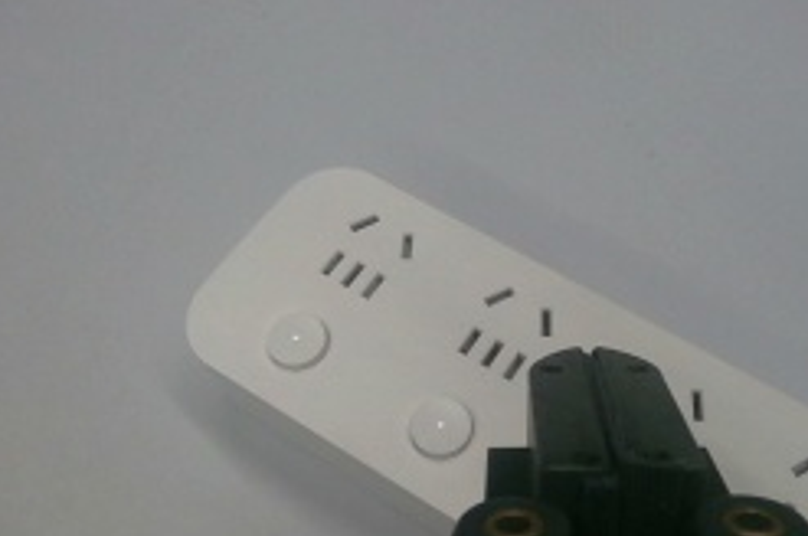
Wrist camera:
Work out how far the round white button at (443,423) is from the camera's viewpoint. Roughly is fine.
Approx. 16 cm

